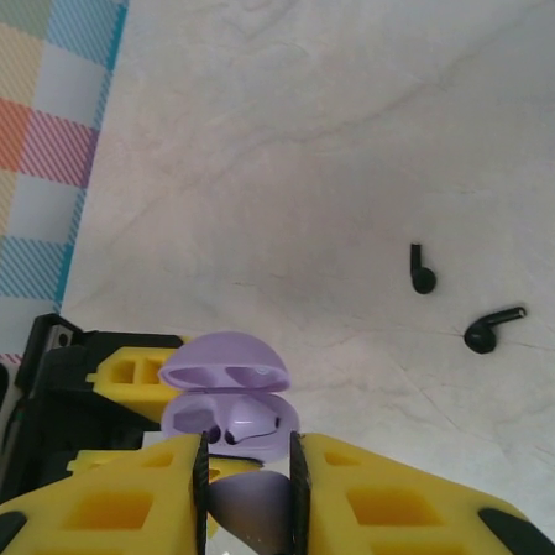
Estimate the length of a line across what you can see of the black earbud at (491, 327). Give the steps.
Physical span ≈ 2.8 cm
Endpoints: (470, 348), (510, 309)
Span in the image = √((510 − 470)² + (348 − 309)²) = 56 px
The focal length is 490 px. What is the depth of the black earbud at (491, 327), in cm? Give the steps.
Depth = focal length × physical span ÷ span in the image = 490 × 2.8 ÷ 56 = 24.5 cm
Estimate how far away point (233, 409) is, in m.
0.17
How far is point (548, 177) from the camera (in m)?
0.24
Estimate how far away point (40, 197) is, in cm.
68.0
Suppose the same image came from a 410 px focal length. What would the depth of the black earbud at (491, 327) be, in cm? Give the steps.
Depth = focal length × physical span ÷ span in the image = 410 × 2.8 ÷ 56 = 20.5 cm
